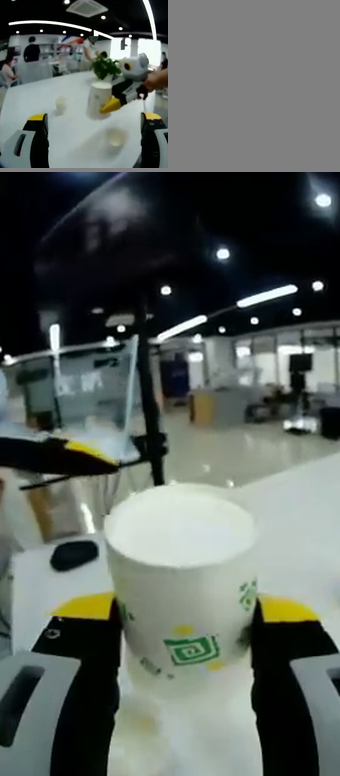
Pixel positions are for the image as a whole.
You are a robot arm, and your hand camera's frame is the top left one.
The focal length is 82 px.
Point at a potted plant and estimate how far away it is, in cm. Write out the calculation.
Position in the image: (105, 67)
Edges: (98, 78), (112, 59)
Size in the image = √((112 − 98)² + (78 − 59)²) = 24 px
Real size ≈ 25.5 cm
Depth = focal length × real size ÷ size in the image = 82 × 25.5 ÷ 24 = 87.1 cm
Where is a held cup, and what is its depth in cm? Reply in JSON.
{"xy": [116, 136], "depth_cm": 19.6}
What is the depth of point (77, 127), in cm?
34.1
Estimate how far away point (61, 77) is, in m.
1.12
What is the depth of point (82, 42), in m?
5.96
